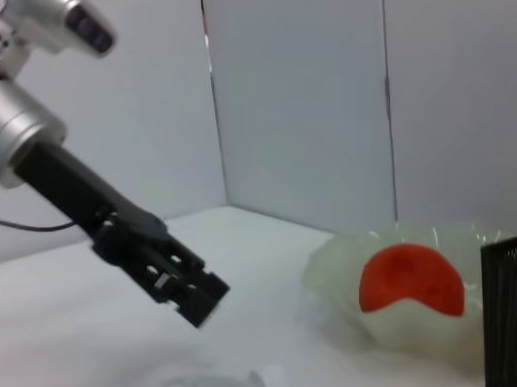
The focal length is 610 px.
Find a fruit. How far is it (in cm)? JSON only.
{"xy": [402, 271], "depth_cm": 50.7}
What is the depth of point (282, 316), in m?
0.579
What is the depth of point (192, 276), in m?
0.429
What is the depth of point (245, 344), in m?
0.530
